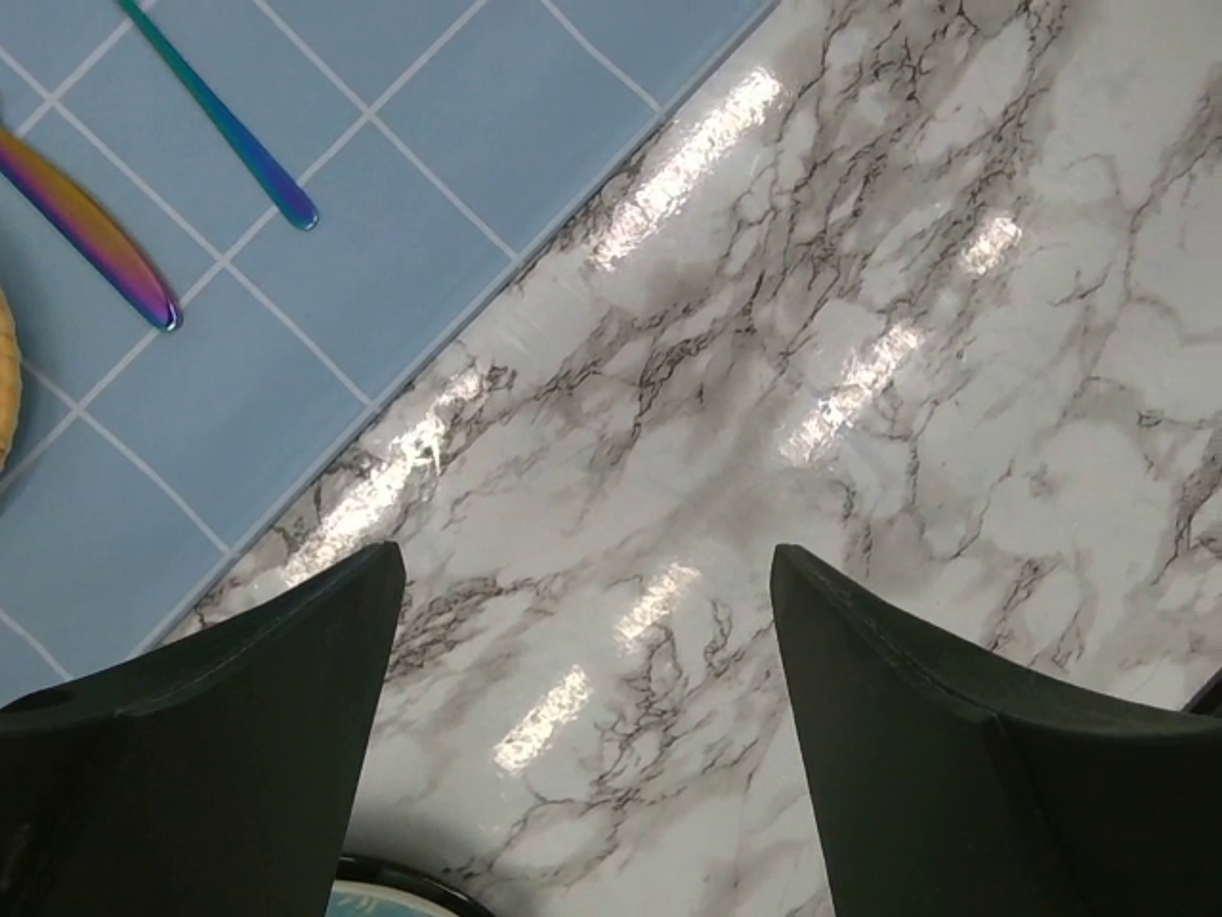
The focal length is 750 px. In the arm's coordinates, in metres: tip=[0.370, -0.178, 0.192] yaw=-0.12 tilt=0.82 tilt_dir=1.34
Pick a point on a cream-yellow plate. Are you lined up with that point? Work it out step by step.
Cream-yellow plate: at (10, 358)
Spot straight below the gripper: (553, 489)
Error right in the image ≈ -0.196 m
Error up in the image ≈ 0.051 m
Image right, in the arm's axes = (cos(yaw), sin(yaw)) = (cos(-0.12), sin(-0.12)) = (0.993, -0.120)
Image up, in the arm's axes = (-sin(yaw), cos(yaw)) = (0.120, 0.993)
Move = error right * image right + error up * image up = -0.196 * (0.993, -0.120) + 0.051 * (0.120, 0.993) = (-0.189, 0.074) m
New position = tip + move = (0.370, -0.178) + (-0.189, 0.074) = (0.181, -0.104) m
Distance to move = sqrt((-0.189)^2 + 0.074^2) = 0.203 m
Lined up (within 0.02 m)? 0.203 >= 0.02, so no
